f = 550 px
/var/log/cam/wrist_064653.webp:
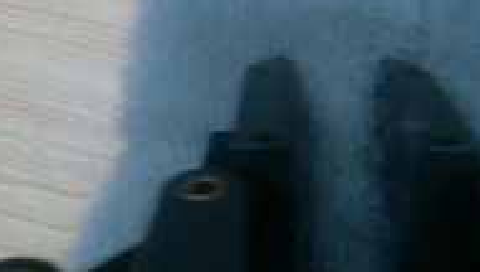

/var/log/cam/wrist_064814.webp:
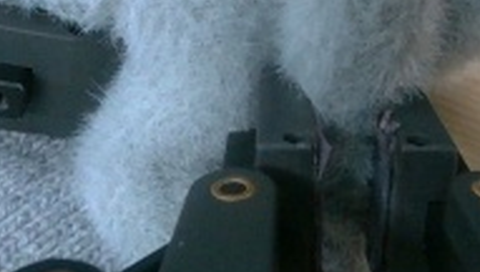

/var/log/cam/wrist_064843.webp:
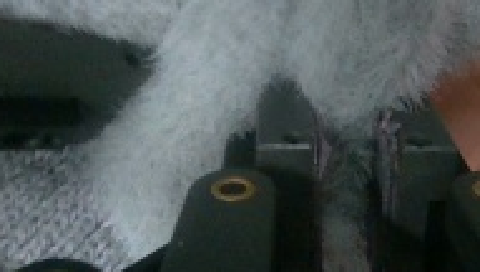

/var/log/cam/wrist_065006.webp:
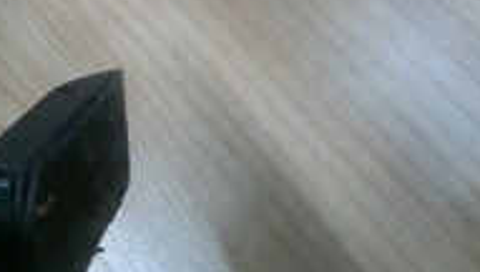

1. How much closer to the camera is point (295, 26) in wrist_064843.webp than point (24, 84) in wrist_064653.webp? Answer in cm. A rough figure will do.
10 centimetres
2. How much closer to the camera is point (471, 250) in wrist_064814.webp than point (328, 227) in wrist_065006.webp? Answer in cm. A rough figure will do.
6 centimetres
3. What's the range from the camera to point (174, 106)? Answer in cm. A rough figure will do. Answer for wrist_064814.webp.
approx. 10 centimetres
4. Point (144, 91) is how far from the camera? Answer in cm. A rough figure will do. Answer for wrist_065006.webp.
approx. 15 centimetres
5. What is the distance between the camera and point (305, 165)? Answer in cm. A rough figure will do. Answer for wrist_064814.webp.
approx. 7 centimetres
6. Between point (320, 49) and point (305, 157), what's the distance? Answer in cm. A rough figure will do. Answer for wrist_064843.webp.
approx. 2 centimetres
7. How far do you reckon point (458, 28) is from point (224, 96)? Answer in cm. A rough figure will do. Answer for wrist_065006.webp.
approx. 6 centimetres
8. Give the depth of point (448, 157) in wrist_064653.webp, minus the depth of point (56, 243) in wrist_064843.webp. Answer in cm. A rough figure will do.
-4 centimetres
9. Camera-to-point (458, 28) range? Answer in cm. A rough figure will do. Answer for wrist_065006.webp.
approx. 13 centimetres
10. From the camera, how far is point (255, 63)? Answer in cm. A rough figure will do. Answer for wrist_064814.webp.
approx. 9 centimetres
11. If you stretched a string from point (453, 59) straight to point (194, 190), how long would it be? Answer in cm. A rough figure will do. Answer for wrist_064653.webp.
approx. 7 centimetres
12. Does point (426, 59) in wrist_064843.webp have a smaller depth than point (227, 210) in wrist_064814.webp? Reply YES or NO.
NO
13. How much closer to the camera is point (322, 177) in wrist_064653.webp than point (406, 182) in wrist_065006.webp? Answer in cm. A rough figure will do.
3 centimetres
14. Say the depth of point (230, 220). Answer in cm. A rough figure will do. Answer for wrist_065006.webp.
approx. 13 centimetres
